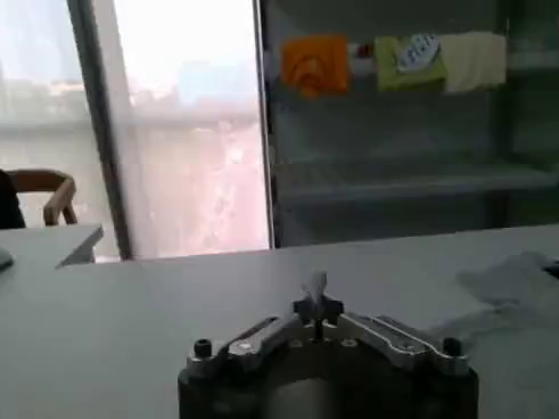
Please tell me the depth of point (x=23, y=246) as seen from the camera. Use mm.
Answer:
about 682 mm
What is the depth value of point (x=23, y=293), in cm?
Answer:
about 52.0 cm
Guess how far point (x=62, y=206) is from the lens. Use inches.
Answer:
about 50.0 in
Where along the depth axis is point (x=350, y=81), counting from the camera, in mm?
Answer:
about 1036 mm
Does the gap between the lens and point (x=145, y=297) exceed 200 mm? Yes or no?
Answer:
yes
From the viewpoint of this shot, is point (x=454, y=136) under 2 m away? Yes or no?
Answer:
yes
